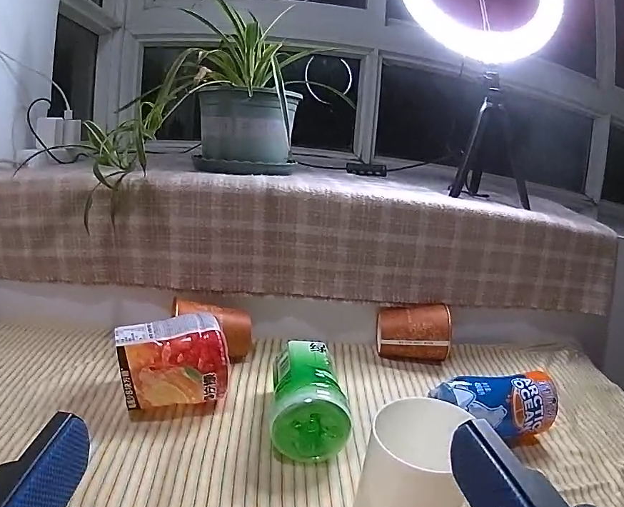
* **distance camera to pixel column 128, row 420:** 14 in
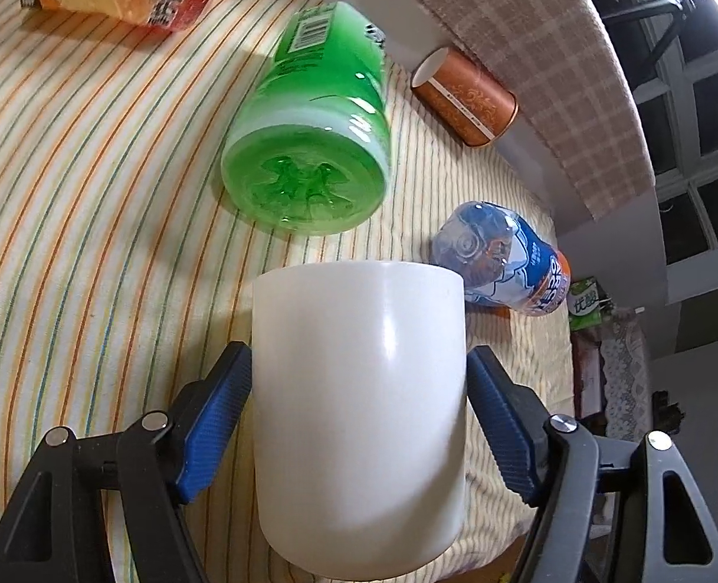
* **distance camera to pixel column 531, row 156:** 16 in
